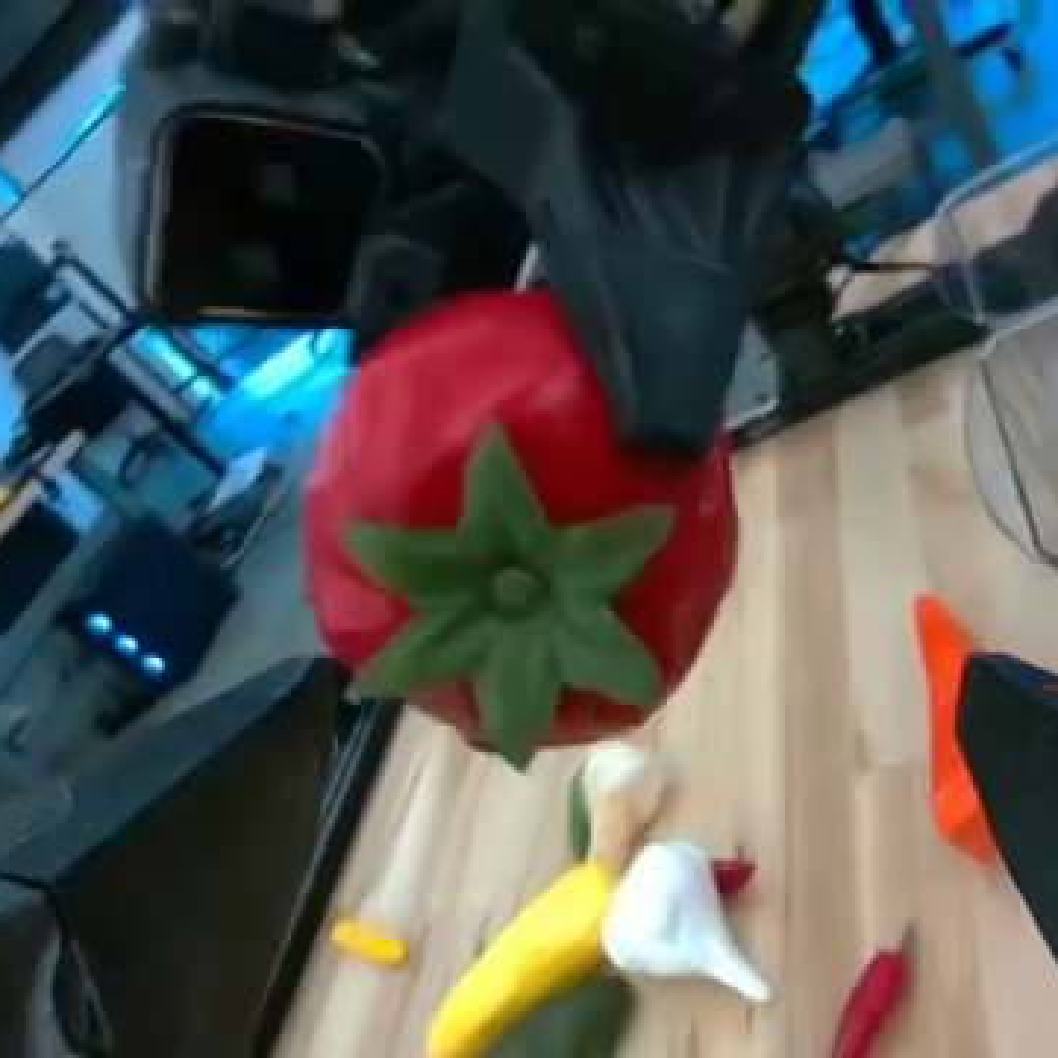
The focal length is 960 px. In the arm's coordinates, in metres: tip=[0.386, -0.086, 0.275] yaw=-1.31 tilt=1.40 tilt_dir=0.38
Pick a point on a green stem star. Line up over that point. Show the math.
Green stem star: pixel (506, 583)
Spot straight below the gripper: below the image
Offset right in the image ≈ -0.014 m
Offset up in the image ≈ 0.022 m
Image right, in the arm's axes = (cos(yaw), sin(yaw)) = (cos(-1.31), sin(-1.31)) = (0.258, -0.966)
Image up, in the arm's axes = (-sin(yaw), cos(yaw)) = (0.966, 0.258)
Move = offset right × image right + offset up × image up = -0.014 × (0.258, -0.966) + 0.022 × (0.966, 0.258) = (0.018, 0.019) m
New position = tip + move = (0.386, -0.086) + (0.018, 0.019) = (0.404, -0.067) m
Length of the move = √(0.018² + 0.019²) = 0.026 m
Lined up before moving (within 0.02 m)? 0.026 ≥ 0.02, so no
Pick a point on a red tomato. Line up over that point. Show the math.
Red tomato: pixel (474, 380)
Spot straight below the gripper: below the image
Offset right in the image ≈ -0.004 m
Offset up in the image ≈ 0.036 m
Image right, in the arm's axes = (cos(yaw), sin(yaw)) = (cos(-1.31), sin(-1.31)) = (0.258, -0.966)
Image up, in the arm's axes = (-sin(yaw), cos(yaw)) = (0.966, 0.258)
Move = offset right × image right + offset up × image up = -0.004 × (0.258, -0.966) + 0.036 × (0.966, 0.258) = (0.034, 0.013) m
New position = tip + move = (0.386, -0.086) + (0.034, 0.013) = (0.420, -0.073) m
Length of the move = √(0.034² + 0.013²) = 0.036 m
Lined up before moving (within 0.02 m)? 0.036 ≥ 0.02, so no
